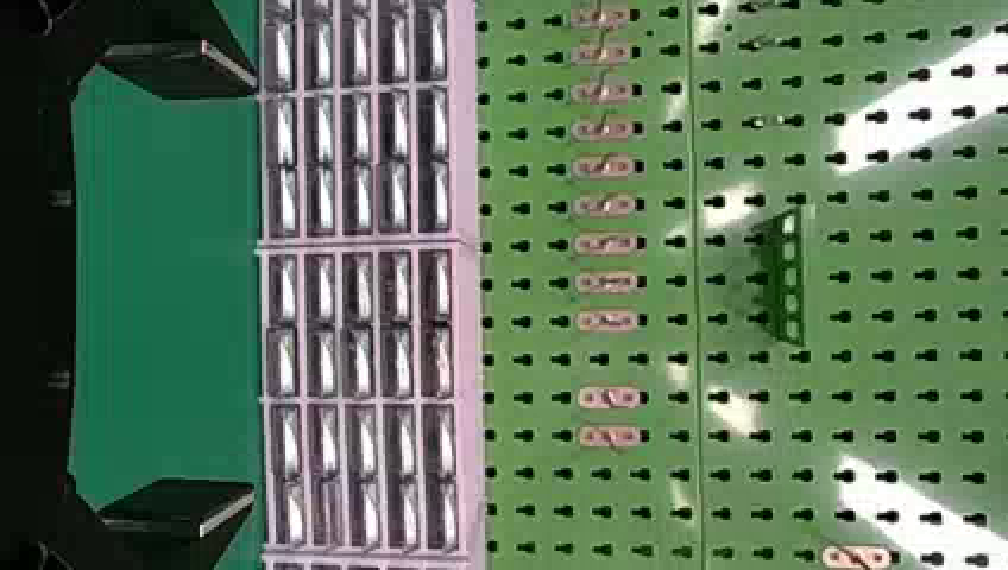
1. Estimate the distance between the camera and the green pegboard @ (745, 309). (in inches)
From the lens, the green pegboard @ (745, 309) is about 25.4 inches away.
